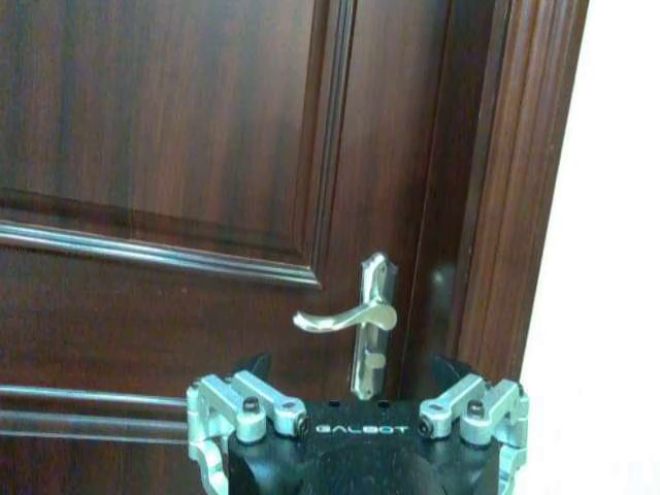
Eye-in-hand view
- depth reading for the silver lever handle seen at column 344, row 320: 37.2 cm
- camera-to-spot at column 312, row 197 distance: 39.8 cm
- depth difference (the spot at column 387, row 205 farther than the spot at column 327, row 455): 29.6 cm
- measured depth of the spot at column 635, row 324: 37.1 cm
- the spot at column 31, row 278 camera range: 36.3 cm
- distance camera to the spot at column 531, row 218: 31.1 cm
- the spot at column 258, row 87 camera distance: 37.4 cm
